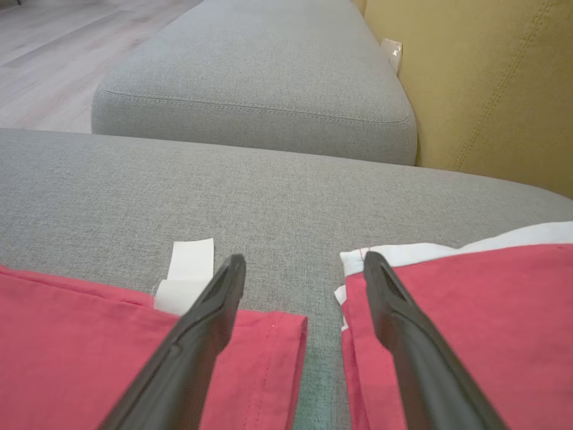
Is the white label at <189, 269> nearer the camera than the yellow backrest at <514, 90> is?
Yep.
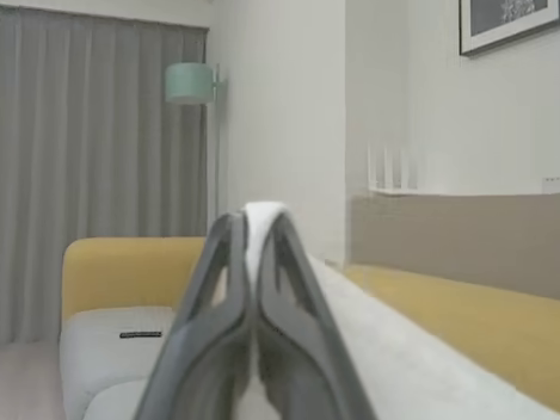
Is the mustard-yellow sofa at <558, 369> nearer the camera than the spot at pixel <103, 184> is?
Yep.
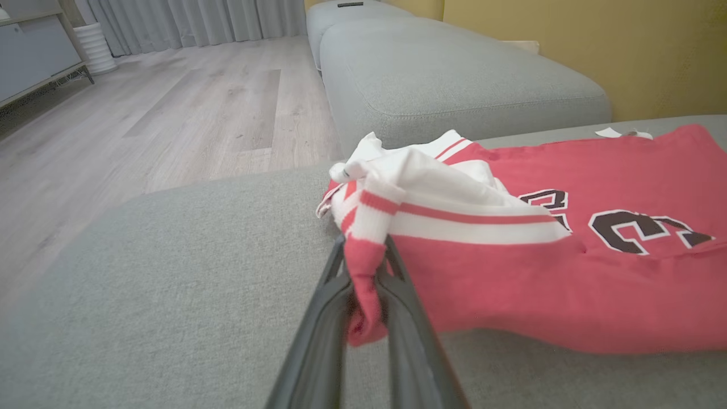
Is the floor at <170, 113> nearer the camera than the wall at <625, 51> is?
Nope.
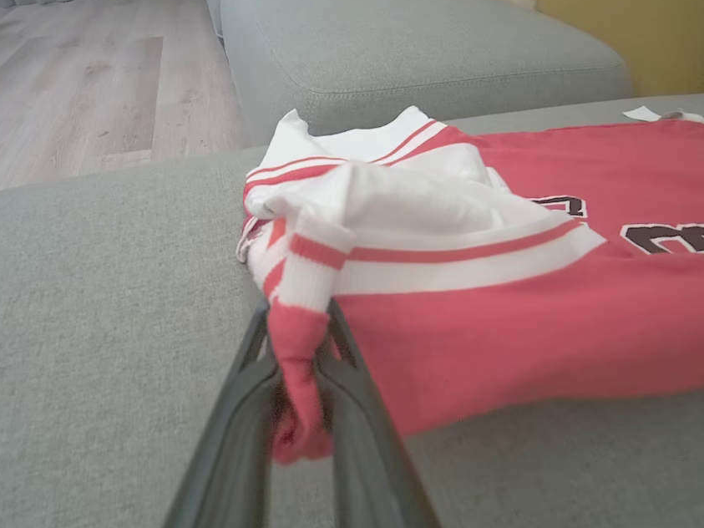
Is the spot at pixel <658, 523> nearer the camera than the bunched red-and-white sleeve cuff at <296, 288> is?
Nope.
